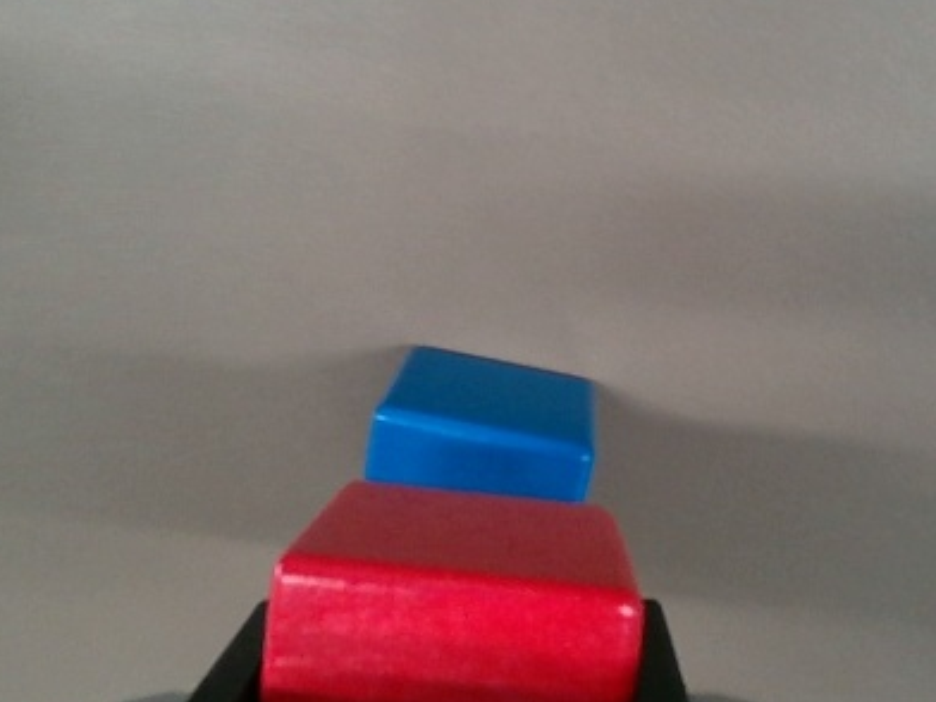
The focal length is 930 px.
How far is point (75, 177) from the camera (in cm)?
24.2
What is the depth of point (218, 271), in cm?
24.7
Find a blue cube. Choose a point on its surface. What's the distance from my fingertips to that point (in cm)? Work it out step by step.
Where the fingertips would meet: pixel (463, 650), depth ≈ 16.4 cm
Blue cube: pixel (473, 423), depth ≈ 20.9 cm
Ahead = object depth - fingertip depth = 20.9 - 16.4 = 4.5 cm
Right of the fingertips ≈ -0.1 cm
Down from the fingertips ≈ -3.5 cm
Distance = √(ahead² + right² + down²) = √(4.5² + (-0.1)² + (-3.5)²) = 5.7 cm
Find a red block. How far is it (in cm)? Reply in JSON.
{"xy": [452, 645], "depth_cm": 13.4}
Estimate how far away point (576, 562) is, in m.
0.147
